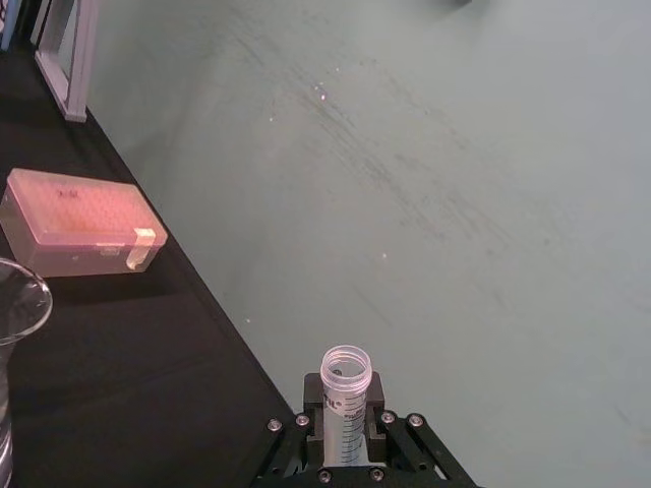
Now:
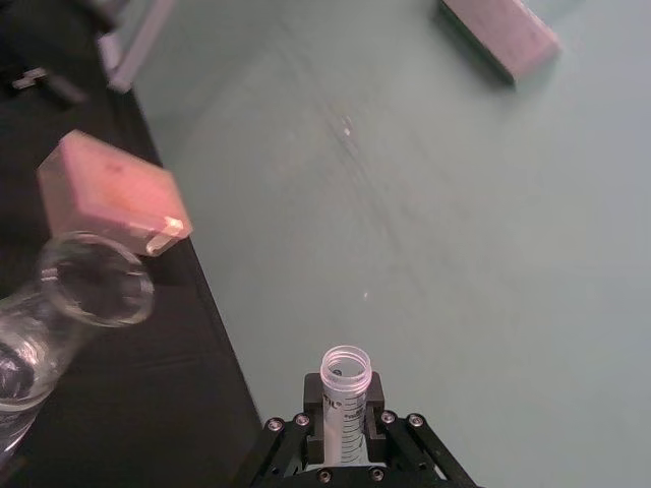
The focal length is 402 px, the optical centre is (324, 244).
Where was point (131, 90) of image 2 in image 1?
[89, 119]
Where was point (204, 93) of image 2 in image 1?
[179, 103]
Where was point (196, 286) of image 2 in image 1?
[194, 290]
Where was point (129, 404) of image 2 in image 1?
[136, 420]
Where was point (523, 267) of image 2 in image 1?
[539, 182]
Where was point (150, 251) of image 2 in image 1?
[132, 267]
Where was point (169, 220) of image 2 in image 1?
[138, 231]
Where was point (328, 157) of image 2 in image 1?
[311, 129]
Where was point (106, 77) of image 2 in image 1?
[62, 113]
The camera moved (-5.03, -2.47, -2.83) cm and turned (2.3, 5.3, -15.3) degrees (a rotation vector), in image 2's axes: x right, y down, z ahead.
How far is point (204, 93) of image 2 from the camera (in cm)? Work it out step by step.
In image 1: (179, 103)
Lens distortion: small
With the camera's turn undone = (179, 103) rotated by (-2.3, -5.3, 15.3) degrees = (180, 78)
Disparity in x = 180 - 204 = -24 px
Pixels from centre = 180 - 324 = -144 px
Depth = (focal length * move right - pixels from centre * move ahead) / disparity = (402 * (-5.03) - (-144) * (-2.83)) / (-24) = (-2022.06 - 407.52) / (-24) = -2429.58 / (-24) = 101.2 cm
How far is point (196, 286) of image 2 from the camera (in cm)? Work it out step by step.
In image 1: (194, 290)
Lens distortion: small
With the camera's turn undone = (194, 290) rotated by (-2.3, -5.3, 15.3) degrees = (141, 266)
Disparity in x = 141 - 196 = -55 px
Pixels from centre = 141 - 324 = -183 px
Depth = (focal length * move right - pixels from centre * move ahead) / disparity = (402 * (-5.03) - (-183) * (-2.83)) / (-55) = (-2022.06 - 517.89) / (-55) = -2539.95 / (-55) = 46.2 cm
